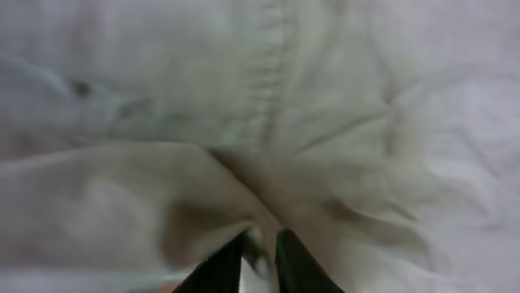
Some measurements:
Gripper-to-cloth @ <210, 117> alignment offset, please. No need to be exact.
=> Translate 36 mm to the left and 8 mm up.
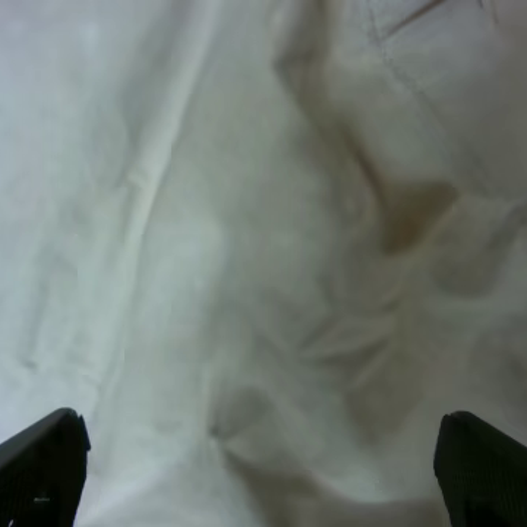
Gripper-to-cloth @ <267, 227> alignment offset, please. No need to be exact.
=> Translate 2 mm to the right and 14 mm up.
